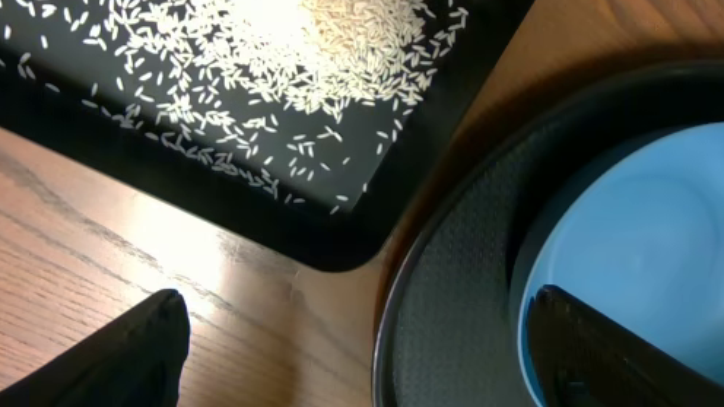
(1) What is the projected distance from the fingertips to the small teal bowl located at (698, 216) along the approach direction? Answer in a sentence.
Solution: The approach-axis offset between the TCP and the small teal bowl located at (698, 216) is 176 millimetres.
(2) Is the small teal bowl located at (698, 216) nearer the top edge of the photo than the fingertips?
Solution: Yes.
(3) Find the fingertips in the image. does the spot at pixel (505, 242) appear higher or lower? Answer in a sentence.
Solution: The spot at pixel (505, 242) is higher in the image.
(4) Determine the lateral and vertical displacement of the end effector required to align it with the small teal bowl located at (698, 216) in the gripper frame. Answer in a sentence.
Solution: The sideways and vertical offset from the gripper's axis to the small teal bowl located at (698, 216) is 214 millimetres right and 98 millimetres down.
